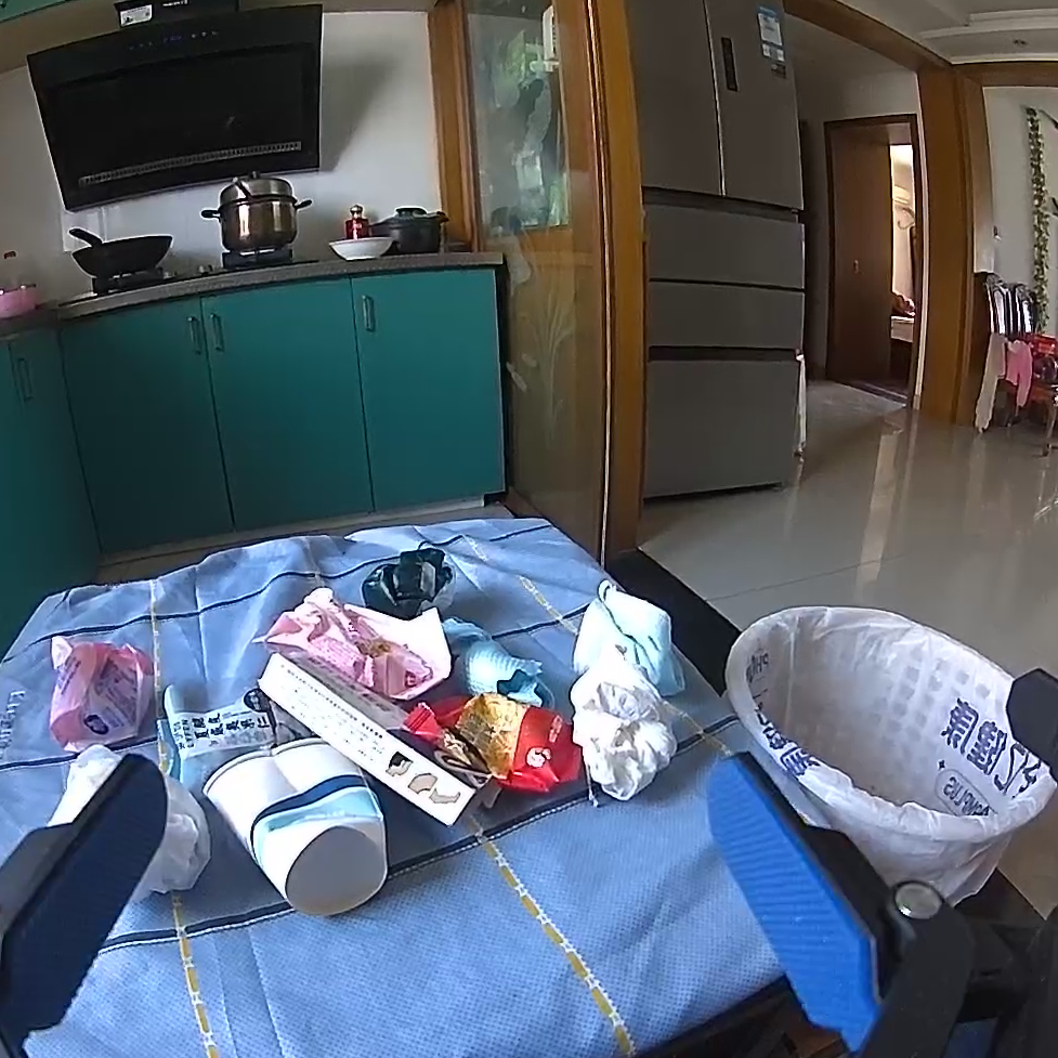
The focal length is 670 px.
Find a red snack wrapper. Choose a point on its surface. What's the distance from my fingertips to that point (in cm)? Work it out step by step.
Where the fingertips would meet: at (435, 749), depth ≈ 13.1 cm
Red snack wrapper: at (524, 745), depth ≈ 35.0 cm
Ahead = object depth − fingertip depth = 35.0 − 13.1 = 21.9 cm
Right of the fingertips ≈ 4.8 cm
Down from the fingertips ≈ 5.7 cm
Total distance = √(ahead² + right² + down²) = √(21.9² + 4.8² + 5.7²) = 23.1 cm
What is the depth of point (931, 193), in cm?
282.1
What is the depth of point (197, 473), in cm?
185.2
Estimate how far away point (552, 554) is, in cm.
62.5
